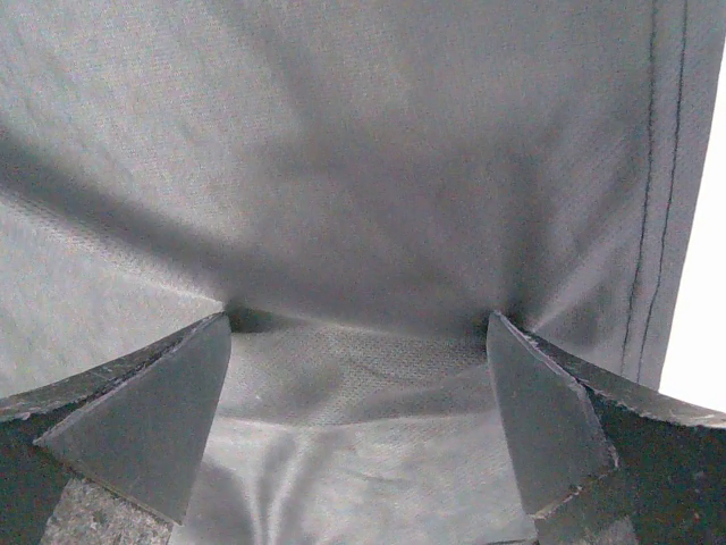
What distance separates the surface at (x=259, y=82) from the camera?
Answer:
The camera is 11.8 cm from the surface at (x=259, y=82).
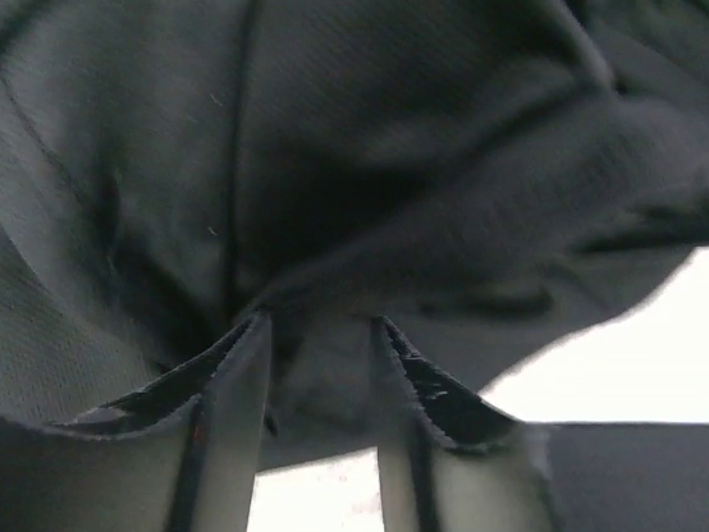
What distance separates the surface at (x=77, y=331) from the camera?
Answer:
The camera is 13.4 cm from the surface at (x=77, y=331).
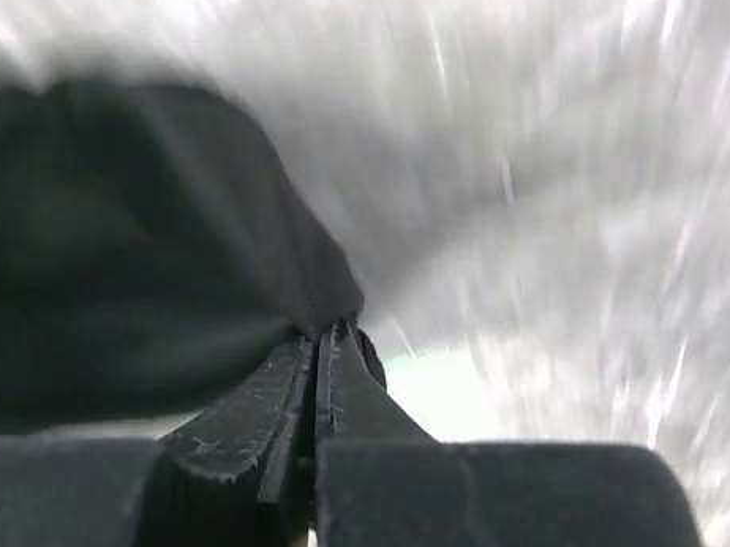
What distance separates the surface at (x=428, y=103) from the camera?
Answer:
The camera is 28.2 cm from the surface at (x=428, y=103).
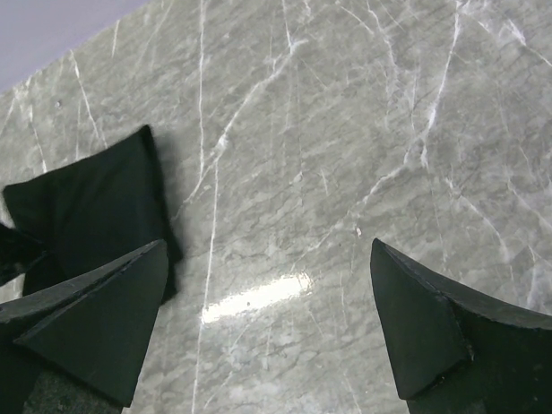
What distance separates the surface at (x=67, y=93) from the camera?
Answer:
The camera is 52.1 cm from the surface at (x=67, y=93).
